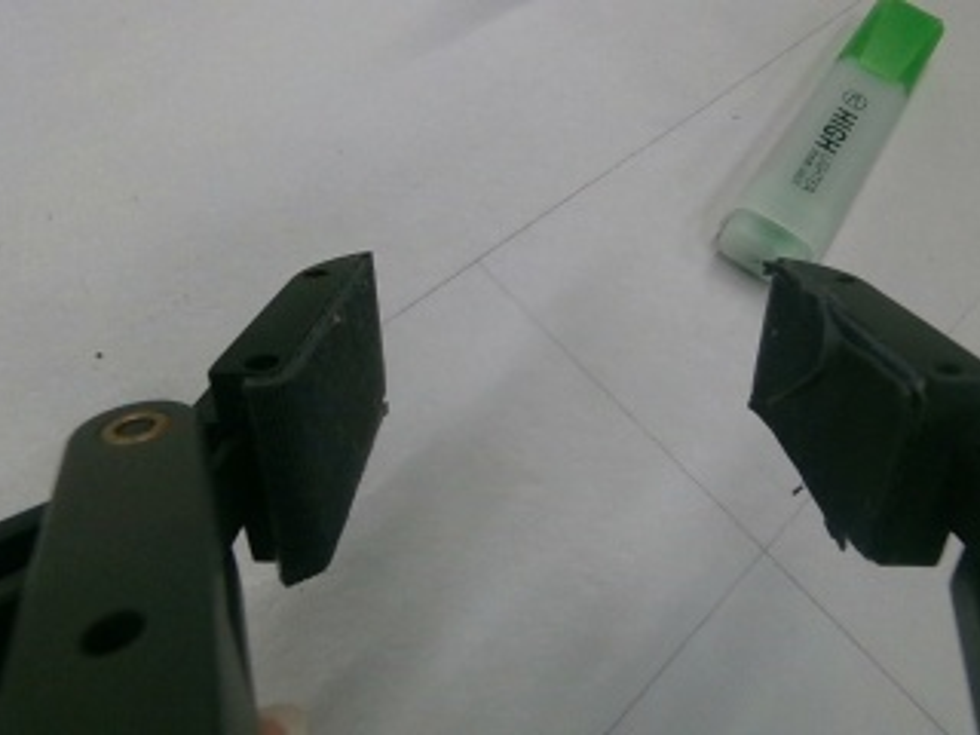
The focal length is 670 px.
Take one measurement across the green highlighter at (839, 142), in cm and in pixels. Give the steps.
Real span ≈ 2.3 cm
Opposite edges: (798, 116), (871, 162)
Apparent span = √((871 - 798)² + (162 - 116)²) = 86 px
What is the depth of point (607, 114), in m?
0.19
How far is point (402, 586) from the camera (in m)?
0.13
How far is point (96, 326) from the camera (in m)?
0.14
